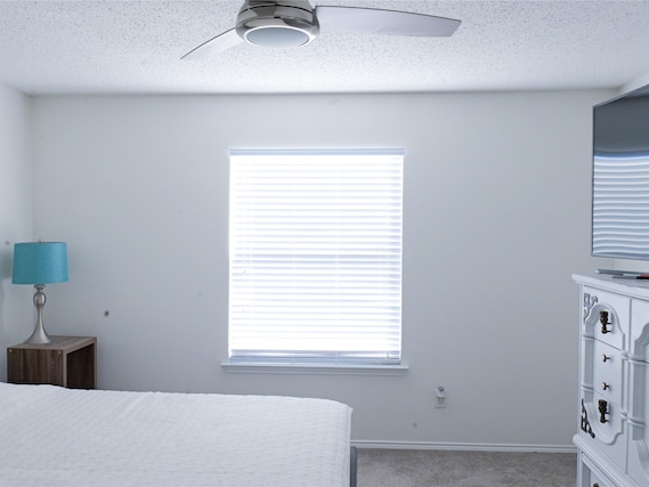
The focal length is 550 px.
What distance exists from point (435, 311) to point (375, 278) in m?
0.47

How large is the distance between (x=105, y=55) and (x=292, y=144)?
133 cm

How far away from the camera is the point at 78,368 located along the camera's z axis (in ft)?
12.6

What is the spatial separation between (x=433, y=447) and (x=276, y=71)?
8.93 ft

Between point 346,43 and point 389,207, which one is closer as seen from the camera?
point 346,43

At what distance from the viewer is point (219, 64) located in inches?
125

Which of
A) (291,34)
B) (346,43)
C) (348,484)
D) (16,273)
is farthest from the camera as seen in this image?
(16,273)

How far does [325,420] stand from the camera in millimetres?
2455

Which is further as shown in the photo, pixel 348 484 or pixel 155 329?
pixel 155 329

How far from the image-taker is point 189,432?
2328 millimetres

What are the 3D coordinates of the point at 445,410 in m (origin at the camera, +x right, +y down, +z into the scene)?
(0.84, 1.16, 3.82)

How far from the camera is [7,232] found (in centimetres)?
369

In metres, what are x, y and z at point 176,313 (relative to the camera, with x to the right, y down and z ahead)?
(-1.06, 0.50, 3.92)

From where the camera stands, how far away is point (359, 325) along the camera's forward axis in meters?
3.86

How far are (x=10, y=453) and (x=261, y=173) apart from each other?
232 cm

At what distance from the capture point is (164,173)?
3.89 meters

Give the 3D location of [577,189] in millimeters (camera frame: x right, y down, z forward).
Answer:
(1718, -364, 3726)

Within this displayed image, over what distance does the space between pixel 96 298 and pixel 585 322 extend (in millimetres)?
3179

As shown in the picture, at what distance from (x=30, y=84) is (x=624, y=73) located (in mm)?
3814

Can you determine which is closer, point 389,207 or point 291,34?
point 291,34

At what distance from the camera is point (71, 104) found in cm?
393

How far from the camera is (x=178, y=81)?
354 centimetres

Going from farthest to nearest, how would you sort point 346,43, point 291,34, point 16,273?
point 16,273, point 346,43, point 291,34
